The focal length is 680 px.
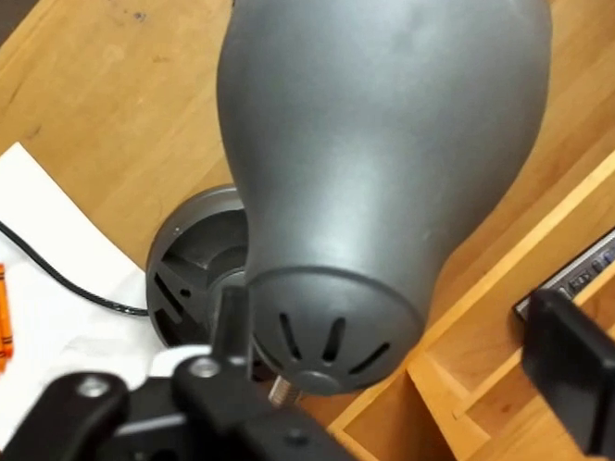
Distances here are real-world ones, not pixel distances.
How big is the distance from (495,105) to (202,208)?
0.354 metres

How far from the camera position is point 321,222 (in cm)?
19.2

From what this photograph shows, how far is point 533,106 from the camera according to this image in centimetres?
22.9

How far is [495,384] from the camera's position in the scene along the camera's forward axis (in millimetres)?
386

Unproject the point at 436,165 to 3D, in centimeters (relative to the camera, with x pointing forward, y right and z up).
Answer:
(20.5, 3.8, 1.9)

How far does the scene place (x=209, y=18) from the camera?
1.797ft

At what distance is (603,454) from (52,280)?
1.726 ft

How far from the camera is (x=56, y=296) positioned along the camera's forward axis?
1.913 feet

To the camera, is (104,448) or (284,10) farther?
(284,10)

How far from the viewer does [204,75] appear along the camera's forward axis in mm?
558

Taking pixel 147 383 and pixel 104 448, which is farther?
pixel 147 383

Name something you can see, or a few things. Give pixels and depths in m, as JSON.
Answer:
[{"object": "shade", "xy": [385, 81], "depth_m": 0.200}]

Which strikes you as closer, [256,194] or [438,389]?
[256,194]

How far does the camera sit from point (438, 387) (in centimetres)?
42.8

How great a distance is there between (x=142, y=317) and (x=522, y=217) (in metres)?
0.352

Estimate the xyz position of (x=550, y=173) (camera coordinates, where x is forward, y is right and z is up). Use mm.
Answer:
(617, 213, 50)

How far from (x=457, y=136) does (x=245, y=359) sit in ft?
0.364

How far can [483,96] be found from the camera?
209 mm
